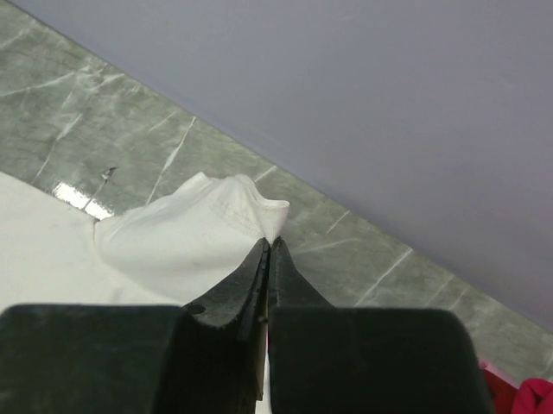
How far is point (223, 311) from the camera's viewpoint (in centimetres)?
7.3

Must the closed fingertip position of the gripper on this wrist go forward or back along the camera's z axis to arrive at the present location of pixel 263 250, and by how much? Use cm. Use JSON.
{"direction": "back", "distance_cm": 2.2}

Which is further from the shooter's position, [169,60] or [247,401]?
[169,60]

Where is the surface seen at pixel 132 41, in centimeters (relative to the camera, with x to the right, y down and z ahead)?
(-12.7, -13.8, 28.5)

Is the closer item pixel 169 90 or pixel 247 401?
pixel 247 401

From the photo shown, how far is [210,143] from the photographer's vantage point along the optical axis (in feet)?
1.066

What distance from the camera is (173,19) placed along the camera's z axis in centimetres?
22.7

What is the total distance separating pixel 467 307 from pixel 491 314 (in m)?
0.023

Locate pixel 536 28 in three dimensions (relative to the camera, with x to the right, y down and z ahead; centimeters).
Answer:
(9.0, -6.3, 12.0)

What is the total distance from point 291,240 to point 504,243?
165 millimetres

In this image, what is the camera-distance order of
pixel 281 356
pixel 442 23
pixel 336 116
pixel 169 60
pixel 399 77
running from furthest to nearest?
pixel 169 60 → pixel 336 116 → pixel 399 77 → pixel 442 23 → pixel 281 356

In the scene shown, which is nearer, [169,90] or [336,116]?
[336,116]

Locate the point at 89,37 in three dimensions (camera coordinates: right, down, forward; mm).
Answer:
(-188, -162, 325)

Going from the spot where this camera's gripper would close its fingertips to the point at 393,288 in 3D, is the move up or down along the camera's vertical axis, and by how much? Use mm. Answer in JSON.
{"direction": "down", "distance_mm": 57}

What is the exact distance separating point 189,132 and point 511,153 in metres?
0.262

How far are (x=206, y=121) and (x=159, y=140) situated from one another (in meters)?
0.048

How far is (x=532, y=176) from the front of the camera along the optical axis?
17.2 centimetres

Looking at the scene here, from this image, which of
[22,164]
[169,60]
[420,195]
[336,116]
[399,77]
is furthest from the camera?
[22,164]

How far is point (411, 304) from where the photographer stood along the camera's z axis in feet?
1.005

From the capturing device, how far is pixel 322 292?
30.1 cm

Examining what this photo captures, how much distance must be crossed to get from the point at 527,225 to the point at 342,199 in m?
0.148

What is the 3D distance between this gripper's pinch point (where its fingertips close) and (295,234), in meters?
0.163

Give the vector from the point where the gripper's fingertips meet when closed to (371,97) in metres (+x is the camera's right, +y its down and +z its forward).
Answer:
(0.054, -0.078, 0.037)

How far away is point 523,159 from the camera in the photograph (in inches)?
6.56

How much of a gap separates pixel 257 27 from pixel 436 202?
0.543ft

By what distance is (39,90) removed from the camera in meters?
0.321

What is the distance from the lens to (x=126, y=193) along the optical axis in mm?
305
